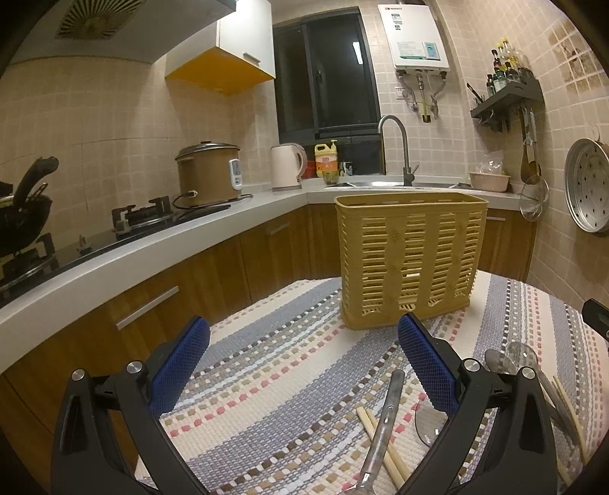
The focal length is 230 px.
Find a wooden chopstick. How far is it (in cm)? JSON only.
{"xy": [369, 427], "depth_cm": 14.4}
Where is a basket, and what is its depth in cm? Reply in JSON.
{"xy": [409, 248], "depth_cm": 22.8}
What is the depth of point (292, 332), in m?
0.28
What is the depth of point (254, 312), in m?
0.32
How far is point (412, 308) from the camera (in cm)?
25.7
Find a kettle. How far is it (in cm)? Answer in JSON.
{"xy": [288, 158], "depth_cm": 110.1}
